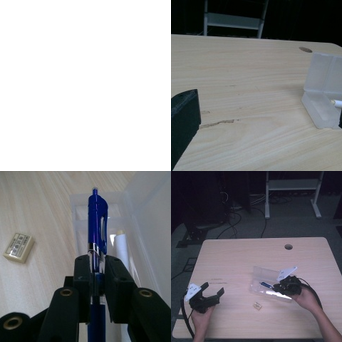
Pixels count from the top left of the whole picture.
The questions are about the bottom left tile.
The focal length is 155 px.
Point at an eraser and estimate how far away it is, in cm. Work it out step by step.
Position in the image: (18, 247)
Opposite edges: (13, 260), (24, 235)
Size in the image = √((24 - 13)² + (260 - 235)²) = 27 px
True size ≈ 3.2 cm
Depth = focal length × true size / size in the image = 155 × 3.2 / 27 = 18.4 cm
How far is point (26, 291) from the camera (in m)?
0.166
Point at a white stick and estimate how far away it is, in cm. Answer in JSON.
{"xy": [121, 247], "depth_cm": 17.9}
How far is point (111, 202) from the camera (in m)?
0.224
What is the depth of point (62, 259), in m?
0.183
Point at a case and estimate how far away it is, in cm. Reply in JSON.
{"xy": [161, 235], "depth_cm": 15.0}
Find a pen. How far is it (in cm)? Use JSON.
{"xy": [96, 216], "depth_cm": 10.2}
